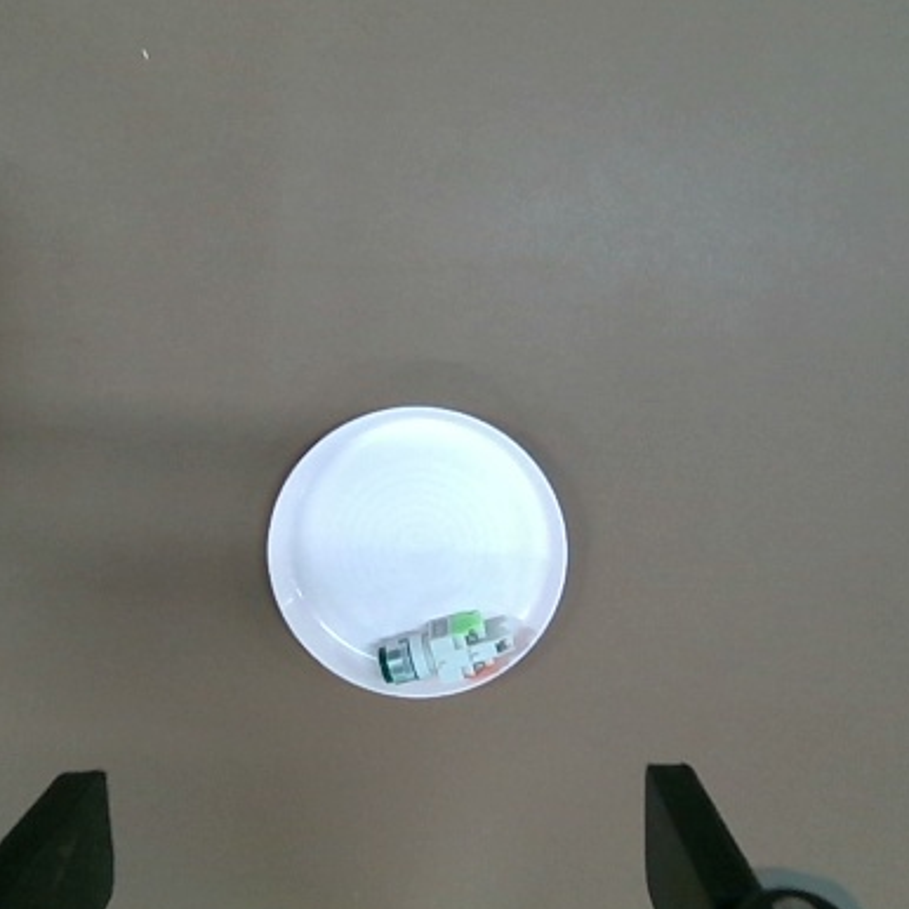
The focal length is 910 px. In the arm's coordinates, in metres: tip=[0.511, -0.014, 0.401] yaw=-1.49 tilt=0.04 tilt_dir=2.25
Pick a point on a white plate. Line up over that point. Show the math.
White plate: at (415, 519)
Where the gripper would land: (437, 459)
Error right in the image ≈ -0.013 m
Error up in the image ≈ -0.038 m
Image right, in the arm's axes = (cos(yaw), sin(yaw)) = (cos(-1.49), sin(-1.49)) = (0.081, -0.997)
Image up, in the arm's axes = (-sin(yaw), cos(yaw)) = (0.997, 0.081)
Move = error right × image right + error up × image up = -0.013 × (0.081, -0.997) + (-0.038) × (0.997, 0.081) = (-0.039, 0.010) m
Goal = tip + move = (0.511, -0.014) + (-0.039, 0.010) = (0.472, -0.004) m
Length of the move = √((-0.039)² + 0.010²) = 0.040 m
Lined up before moving (within 0.02 m)? 0.040 ≥ 0.02, so no
